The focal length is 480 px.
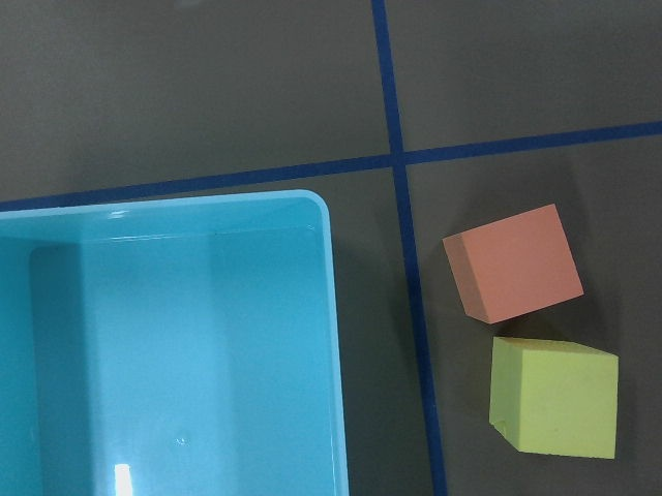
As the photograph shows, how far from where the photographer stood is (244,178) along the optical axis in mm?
370

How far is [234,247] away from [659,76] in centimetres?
35.0

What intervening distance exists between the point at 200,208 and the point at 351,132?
14.5 centimetres

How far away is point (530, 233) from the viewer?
308mm

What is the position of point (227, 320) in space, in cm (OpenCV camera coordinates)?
(-7.9, 5.4, 36.5)

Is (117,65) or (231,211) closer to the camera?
(231,211)

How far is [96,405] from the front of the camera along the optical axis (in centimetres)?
36.6

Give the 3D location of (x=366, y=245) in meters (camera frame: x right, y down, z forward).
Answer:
(0.027, -0.003, 0.367)

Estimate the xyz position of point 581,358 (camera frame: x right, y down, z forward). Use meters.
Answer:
(0.159, 0.069, 0.304)

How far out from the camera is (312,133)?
36.9 centimetres

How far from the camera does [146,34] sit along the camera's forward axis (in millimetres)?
374

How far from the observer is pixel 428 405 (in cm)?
36.2

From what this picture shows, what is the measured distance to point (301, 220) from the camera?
34.2 centimetres

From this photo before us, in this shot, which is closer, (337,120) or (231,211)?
(231,211)

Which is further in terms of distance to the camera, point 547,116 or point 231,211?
point 547,116

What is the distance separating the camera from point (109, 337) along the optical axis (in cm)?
36.7

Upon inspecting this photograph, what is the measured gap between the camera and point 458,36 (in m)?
0.369

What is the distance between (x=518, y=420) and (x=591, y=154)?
206 mm

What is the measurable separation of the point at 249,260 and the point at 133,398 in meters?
0.137

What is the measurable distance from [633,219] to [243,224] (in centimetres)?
29.2

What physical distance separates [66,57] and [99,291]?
18.6 centimetres
